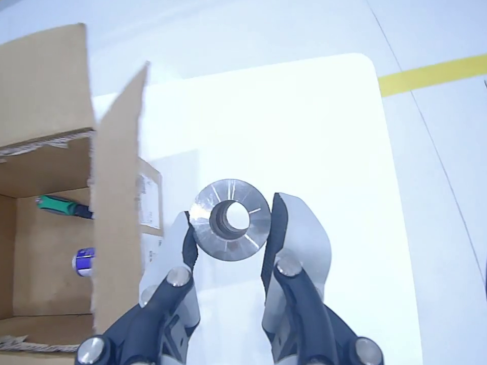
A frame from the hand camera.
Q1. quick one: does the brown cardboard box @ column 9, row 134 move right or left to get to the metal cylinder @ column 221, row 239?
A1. right

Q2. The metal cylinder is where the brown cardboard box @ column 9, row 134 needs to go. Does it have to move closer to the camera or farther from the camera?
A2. closer

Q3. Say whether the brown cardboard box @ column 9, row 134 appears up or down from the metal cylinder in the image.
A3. up

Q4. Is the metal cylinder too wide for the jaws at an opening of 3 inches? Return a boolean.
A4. false

